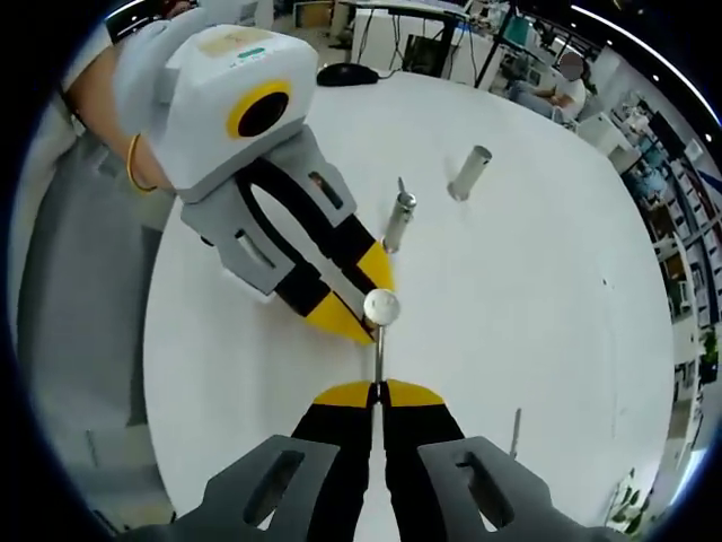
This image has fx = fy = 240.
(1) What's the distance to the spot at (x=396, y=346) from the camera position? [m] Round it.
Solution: 0.18
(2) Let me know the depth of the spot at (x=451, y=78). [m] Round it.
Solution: 1.37
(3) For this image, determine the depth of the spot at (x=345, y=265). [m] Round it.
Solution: 0.14
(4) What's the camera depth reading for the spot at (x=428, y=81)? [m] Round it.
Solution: 0.37
